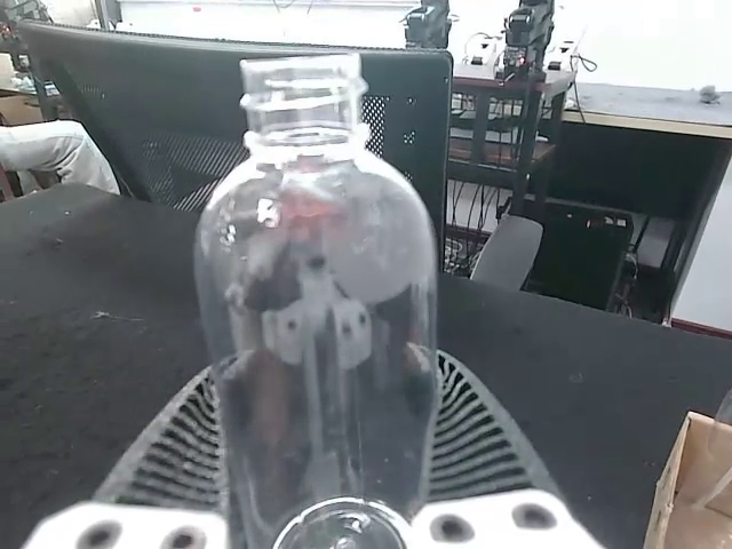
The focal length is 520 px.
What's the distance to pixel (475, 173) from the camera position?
approx. 119.1 cm
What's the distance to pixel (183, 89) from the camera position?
approx. 53.7 cm
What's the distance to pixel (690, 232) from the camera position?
approx. 134.5 cm
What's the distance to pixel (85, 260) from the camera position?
approx. 53.2 cm
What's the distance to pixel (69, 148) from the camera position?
approx. 193.6 cm
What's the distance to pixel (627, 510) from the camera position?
approx. 28.4 cm
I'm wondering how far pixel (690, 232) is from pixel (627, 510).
approx. 129.4 cm
